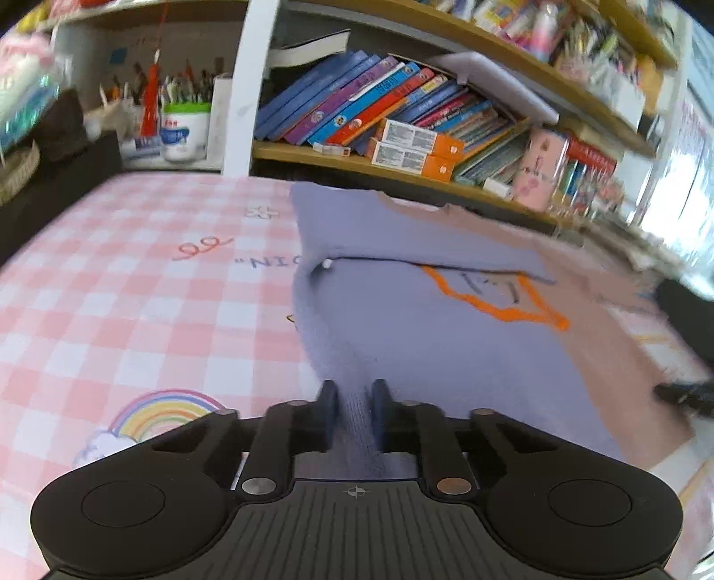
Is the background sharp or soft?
Slightly soft
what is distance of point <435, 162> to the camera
515 millimetres or so.
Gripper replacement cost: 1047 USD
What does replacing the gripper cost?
1047 USD
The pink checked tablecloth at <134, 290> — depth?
The depth is 199 millimetres.
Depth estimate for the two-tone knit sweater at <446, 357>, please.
Roughly 198 millimetres from the viewpoint.
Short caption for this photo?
Gripper holding a garment on a desk
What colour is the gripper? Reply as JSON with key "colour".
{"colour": "black"}
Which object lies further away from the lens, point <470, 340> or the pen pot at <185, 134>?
Farther: the pen pot at <185, 134>
